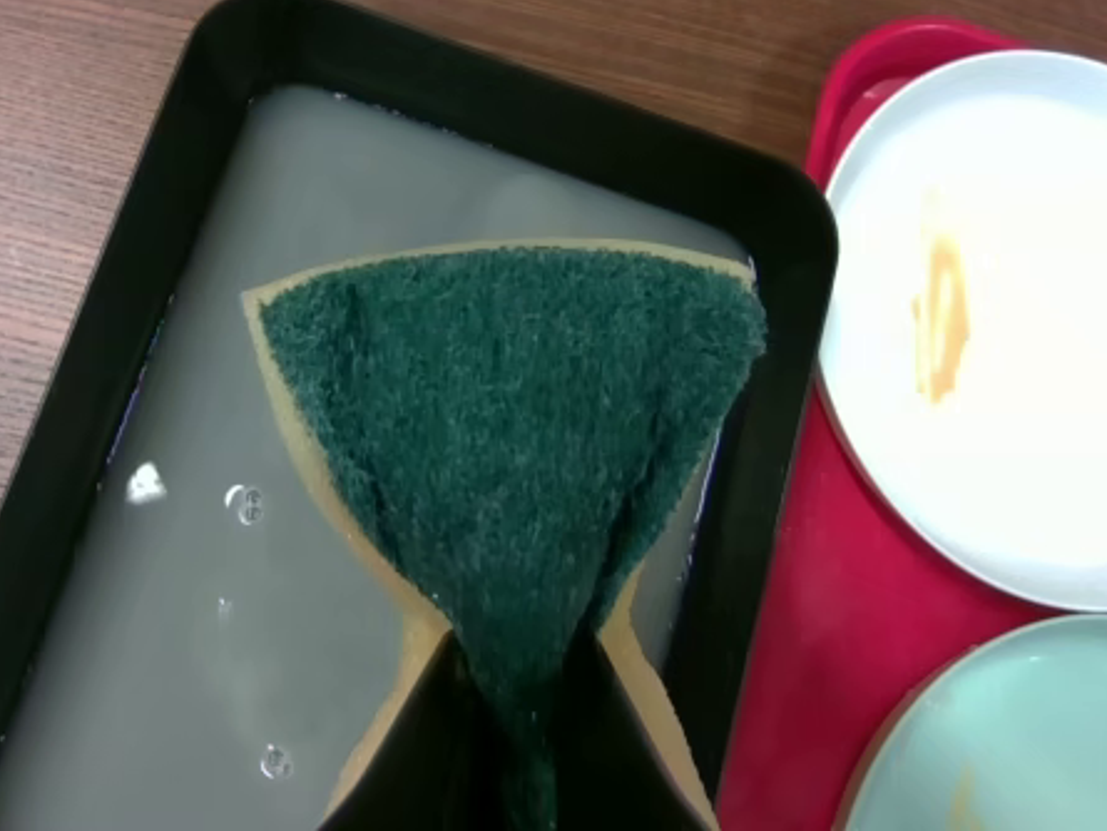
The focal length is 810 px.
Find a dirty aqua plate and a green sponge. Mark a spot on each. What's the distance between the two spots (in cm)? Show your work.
Dirty aqua plate: at (1100, 727), depth ~ 25.8 cm
Green sponge: at (513, 374), depth ~ 8.7 cm
Difference in the image plane ~ 21.8 cm
Depth difference = 25.8 - 8.7 = 17.1 cm
Distance = sqrt(difference in the image plane**2 + depth difference**2) = sqrt(21.8**2 + 17.1**2) = 27.7 cm
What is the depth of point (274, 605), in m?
0.23
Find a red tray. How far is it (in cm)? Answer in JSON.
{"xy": [874, 610], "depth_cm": 25.7}
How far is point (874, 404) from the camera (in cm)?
26.5
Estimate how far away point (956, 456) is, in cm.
26.7
